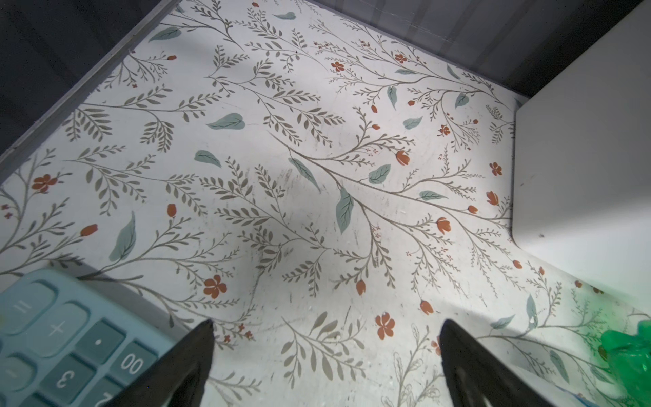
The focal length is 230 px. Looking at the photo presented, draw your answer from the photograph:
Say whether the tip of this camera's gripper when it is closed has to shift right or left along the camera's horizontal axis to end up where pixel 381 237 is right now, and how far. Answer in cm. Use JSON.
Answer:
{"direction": "right", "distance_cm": 4.9}

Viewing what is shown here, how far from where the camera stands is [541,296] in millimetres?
212

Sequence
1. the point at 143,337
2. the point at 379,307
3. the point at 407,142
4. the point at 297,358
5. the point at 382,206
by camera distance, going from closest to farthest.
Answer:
the point at 143,337
the point at 297,358
the point at 379,307
the point at 382,206
the point at 407,142

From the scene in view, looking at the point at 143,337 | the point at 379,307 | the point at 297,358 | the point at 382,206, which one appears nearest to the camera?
the point at 143,337

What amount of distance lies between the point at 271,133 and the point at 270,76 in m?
0.068

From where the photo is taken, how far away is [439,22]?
1.051 feet

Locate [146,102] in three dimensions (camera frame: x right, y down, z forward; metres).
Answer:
(-0.157, -0.082, 0.199)

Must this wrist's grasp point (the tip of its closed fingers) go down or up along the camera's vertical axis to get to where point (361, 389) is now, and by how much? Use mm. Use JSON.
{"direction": "down", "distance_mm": 67}

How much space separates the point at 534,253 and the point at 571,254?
26mm

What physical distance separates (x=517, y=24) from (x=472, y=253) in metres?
0.298

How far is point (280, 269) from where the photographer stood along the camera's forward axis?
0.567 ft

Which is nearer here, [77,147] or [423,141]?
[77,147]

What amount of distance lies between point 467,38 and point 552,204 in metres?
0.257

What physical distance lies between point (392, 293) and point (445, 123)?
19.9 centimetres

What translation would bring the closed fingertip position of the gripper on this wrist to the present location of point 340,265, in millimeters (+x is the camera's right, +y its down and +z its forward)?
(13, -4, 90)

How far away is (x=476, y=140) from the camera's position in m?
0.271

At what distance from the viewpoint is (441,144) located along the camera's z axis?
0.256 meters

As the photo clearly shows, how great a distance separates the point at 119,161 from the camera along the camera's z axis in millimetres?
176

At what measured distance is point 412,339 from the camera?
0.174 metres

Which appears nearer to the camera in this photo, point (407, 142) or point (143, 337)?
point (143, 337)

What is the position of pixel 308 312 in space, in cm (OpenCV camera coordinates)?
(-1.3, 7.4, 16.6)

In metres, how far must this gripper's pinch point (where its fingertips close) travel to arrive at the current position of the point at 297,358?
0.079

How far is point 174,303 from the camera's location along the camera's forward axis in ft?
0.496

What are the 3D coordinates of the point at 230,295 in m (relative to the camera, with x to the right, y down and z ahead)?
(-0.067, 0.060, 0.160)

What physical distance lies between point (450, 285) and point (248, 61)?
0.283 metres

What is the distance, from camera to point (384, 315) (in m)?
0.176
